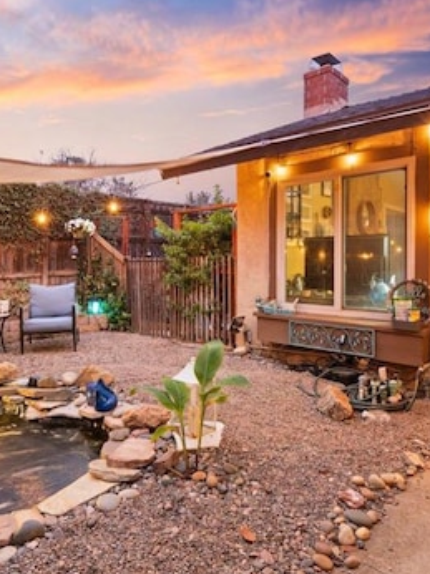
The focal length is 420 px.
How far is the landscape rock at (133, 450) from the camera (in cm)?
260.4
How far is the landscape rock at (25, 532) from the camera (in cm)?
193.8
